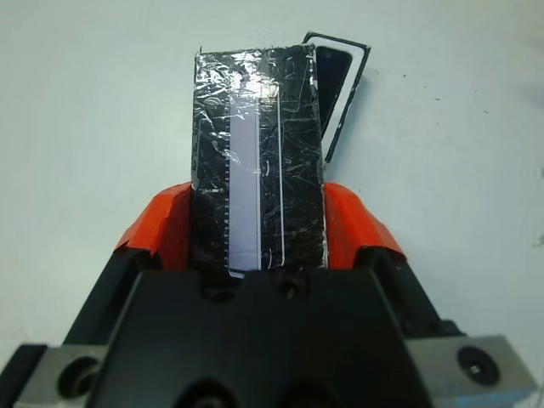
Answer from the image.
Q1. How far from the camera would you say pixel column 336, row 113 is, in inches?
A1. It's 6.3 inches away.

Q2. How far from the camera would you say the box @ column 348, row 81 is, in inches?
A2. It's 6.6 inches away.

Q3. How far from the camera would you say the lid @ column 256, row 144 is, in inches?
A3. It's 4.7 inches away.

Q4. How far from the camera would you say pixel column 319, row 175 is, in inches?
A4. It's 4.5 inches away.

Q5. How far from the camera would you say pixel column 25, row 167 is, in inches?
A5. It's 6.9 inches away.

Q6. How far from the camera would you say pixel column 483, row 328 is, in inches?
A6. It's 5.5 inches away.

